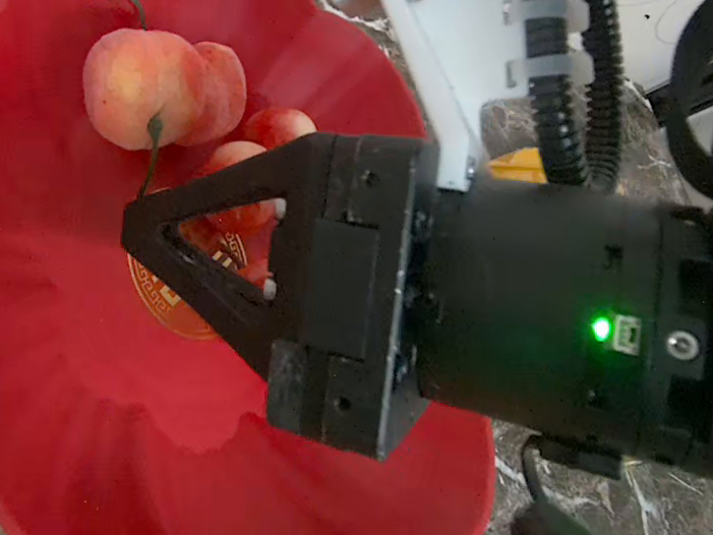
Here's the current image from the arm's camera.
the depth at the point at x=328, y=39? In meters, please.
0.316
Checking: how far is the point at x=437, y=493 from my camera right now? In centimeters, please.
28.1
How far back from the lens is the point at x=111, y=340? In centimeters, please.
23.6
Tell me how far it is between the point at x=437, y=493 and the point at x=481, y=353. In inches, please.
4.9
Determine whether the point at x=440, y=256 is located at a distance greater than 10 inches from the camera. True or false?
false
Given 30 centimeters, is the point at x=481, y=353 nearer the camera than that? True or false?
true
